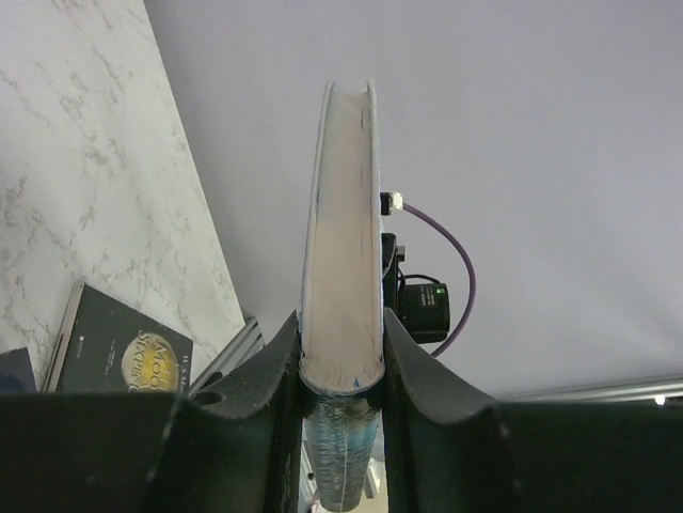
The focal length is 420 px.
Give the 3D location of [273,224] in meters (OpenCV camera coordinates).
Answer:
(-0.156, -0.069, 0.879)

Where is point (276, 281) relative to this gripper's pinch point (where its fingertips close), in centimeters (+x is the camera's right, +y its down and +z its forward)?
(-15.3, 3.3, 76.7)

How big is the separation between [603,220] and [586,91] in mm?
240

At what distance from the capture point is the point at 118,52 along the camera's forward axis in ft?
2.158

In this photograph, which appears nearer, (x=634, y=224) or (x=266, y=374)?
(x=266, y=374)

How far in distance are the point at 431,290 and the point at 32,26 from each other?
578 millimetres

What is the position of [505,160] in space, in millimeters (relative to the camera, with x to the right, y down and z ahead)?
(296, -182, 783)

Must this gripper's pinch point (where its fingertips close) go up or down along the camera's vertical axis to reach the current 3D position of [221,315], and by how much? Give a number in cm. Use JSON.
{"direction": "down", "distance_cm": 9.4}

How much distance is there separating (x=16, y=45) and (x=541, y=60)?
77.3 centimetres

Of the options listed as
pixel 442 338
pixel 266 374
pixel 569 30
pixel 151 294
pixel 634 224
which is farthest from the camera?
pixel 634 224

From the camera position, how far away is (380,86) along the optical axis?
2.534 feet

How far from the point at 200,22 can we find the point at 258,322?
618mm

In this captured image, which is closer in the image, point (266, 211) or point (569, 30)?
point (569, 30)

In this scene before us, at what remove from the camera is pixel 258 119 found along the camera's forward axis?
82.0 centimetres

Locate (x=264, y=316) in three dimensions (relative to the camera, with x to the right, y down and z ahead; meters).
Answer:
(-0.189, 0.133, 0.945)

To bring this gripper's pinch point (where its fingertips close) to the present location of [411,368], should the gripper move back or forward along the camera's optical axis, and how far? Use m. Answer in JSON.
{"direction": "back", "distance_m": 0.055}

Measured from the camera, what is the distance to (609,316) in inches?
33.19

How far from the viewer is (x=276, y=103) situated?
80.6 centimetres

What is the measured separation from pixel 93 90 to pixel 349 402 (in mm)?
655

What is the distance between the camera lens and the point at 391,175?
2.683ft

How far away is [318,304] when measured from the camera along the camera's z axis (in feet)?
0.416

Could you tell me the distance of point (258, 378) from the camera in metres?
0.084

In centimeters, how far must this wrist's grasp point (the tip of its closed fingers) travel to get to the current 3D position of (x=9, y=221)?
45.9

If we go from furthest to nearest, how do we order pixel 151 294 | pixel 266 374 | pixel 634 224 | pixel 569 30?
pixel 634 224 > pixel 569 30 > pixel 151 294 > pixel 266 374

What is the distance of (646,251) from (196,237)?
85.8cm

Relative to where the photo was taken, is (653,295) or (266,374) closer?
(266,374)

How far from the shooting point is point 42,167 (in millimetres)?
485
